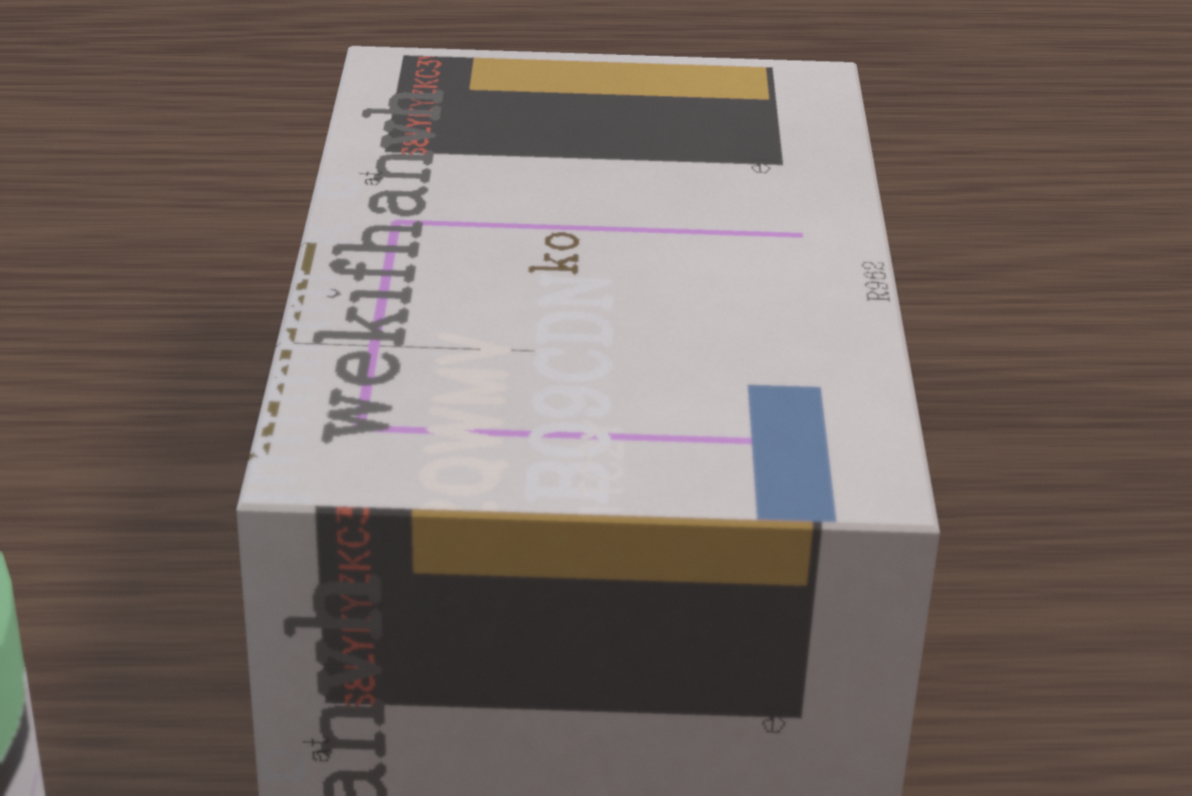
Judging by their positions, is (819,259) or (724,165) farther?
(724,165)

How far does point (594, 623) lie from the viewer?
33.9 centimetres

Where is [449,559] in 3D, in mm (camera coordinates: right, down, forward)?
(-22, 24, 333)

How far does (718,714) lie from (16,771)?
118 mm

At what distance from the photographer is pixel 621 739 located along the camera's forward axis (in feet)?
1.158

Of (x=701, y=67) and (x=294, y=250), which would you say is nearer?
(x=701, y=67)

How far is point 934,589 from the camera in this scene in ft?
1.401

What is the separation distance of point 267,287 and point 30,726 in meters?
0.240

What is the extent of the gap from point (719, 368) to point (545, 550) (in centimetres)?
4.8

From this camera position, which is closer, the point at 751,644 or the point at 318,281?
the point at 751,644

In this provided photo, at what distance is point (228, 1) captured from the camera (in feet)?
2.076

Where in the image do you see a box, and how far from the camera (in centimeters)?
(589, 441), 34.4 centimeters

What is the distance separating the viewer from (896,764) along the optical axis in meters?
0.355

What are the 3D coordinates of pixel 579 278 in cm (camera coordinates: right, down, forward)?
(-0.3, -2.0, 38.3)

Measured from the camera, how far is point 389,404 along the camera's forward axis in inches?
13.79

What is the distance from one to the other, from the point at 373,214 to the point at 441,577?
8.8 cm

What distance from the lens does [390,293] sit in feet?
1.237

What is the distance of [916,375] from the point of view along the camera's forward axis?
487 mm
